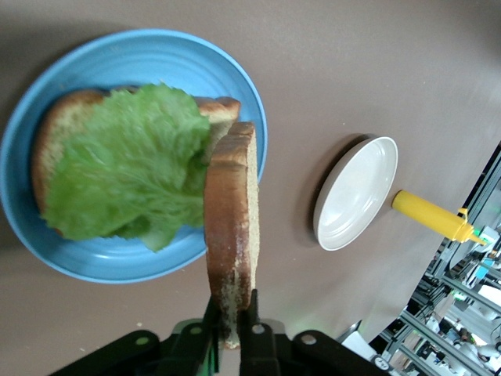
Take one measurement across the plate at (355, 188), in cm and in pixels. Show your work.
Actual size ≈ 19.5 cm
Opposite edges: (323, 247), (384, 137)
Apparent size = sqrt((384 - 323)^2 + (247 - 137)^2) = 126 px
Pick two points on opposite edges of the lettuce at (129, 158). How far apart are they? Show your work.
Actual size ≈ 10.3 cm
Opposite edges: (120, 236), (139, 89)
Apparent size = sqrt((139 - 120)^2 + (236 - 89)^2) = 148 px
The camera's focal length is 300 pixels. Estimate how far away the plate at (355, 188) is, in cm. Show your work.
Distance = focal length * actual size / apparent size = 300 * 19.5 / 126 = 46.4 cm
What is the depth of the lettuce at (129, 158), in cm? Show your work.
Distance = focal length * actual size / apparent size = 300 * 10.3 / 148 = 20.9 cm
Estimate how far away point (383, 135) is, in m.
0.495
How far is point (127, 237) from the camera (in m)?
0.223
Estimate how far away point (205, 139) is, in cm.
21.7
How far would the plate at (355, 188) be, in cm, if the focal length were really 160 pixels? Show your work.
Distance = focal length * actual size / apparent size = 160 * 19.5 / 126 = 24.8 cm
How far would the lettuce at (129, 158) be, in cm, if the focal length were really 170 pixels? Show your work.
Distance = focal length * actual size / apparent size = 170 * 10.3 / 148 = 11.8 cm
